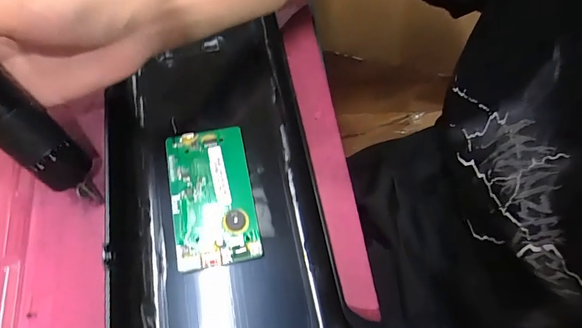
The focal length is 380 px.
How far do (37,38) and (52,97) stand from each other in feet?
0.191

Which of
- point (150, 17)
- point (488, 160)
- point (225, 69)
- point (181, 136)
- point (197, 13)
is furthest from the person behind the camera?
point (225, 69)

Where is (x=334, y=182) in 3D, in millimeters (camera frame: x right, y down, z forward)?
(35, 15, 308)

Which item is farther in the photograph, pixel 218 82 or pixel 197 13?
pixel 218 82

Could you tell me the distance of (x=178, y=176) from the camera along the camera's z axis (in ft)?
0.980

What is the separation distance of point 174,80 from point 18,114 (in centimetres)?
16.1

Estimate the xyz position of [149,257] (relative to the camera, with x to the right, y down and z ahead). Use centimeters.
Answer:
(-10.2, 6.7, 27.8)

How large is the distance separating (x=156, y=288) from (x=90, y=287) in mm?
47

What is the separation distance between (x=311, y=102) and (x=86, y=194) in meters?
0.195

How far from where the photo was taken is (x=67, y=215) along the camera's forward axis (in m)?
0.287

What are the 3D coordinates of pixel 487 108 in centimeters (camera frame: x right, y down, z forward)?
(17.8, -5.0, 34.9)

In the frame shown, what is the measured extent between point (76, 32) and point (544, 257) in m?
0.358

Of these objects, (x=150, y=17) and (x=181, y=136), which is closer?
(x=150, y=17)

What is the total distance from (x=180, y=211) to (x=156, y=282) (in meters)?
0.052

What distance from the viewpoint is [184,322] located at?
0.872ft

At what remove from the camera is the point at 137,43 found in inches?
9.80

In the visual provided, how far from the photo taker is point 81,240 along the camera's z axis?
28.2cm

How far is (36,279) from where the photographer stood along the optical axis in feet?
0.886

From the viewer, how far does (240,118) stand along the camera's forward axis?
407 millimetres

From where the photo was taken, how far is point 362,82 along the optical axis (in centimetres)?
81.9

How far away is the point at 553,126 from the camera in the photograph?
0.289 m

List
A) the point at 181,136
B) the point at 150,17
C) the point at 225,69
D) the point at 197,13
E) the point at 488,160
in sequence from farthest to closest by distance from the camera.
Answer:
the point at 225,69
the point at 488,160
the point at 181,136
the point at 197,13
the point at 150,17
